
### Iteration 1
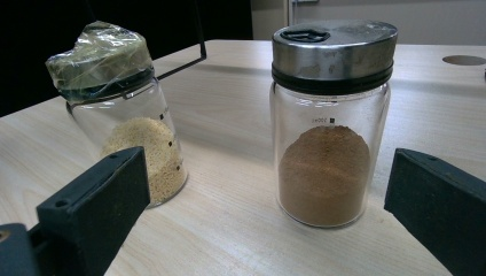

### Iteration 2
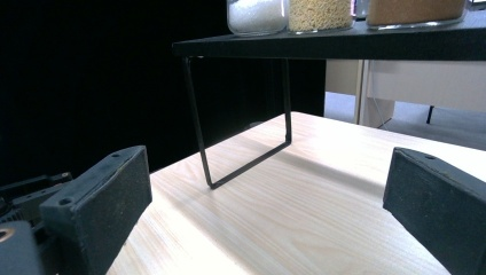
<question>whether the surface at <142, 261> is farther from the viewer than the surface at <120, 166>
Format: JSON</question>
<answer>{"value": true}</answer>
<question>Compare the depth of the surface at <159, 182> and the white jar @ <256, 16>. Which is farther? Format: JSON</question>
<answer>{"value": "surface at <159, 182>"}</answer>
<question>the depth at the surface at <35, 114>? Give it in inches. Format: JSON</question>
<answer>{"value_in": 37.1}</answer>
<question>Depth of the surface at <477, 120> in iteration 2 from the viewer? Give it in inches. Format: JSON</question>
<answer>{"value_in": 75.0}</answer>
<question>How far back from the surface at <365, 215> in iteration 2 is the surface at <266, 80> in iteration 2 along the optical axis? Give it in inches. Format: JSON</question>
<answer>{"value_in": 38.9}</answer>
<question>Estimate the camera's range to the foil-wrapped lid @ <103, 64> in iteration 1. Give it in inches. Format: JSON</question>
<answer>{"value_in": 5.1}</answer>
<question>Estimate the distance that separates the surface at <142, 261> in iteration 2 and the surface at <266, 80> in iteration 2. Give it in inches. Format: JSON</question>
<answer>{"value_in": 44.5}</answer>
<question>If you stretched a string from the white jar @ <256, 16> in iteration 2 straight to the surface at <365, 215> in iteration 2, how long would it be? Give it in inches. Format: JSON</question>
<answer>{"value_in": 10.5}</answer>
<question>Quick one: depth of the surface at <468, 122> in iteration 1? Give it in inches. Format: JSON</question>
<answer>{"value_in": 8.9}</answer>
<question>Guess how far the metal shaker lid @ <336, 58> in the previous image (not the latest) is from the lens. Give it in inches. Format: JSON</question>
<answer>{"value_in": 3.8}</answer>
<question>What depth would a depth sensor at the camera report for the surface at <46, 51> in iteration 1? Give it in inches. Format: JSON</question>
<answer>{"value_in": 39.0}</answer>
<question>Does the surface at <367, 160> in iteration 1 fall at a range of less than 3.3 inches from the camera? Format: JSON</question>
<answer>{"value": false}</answer>
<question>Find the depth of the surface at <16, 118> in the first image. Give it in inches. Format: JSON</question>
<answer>{"value_in": 14.3}</answer>
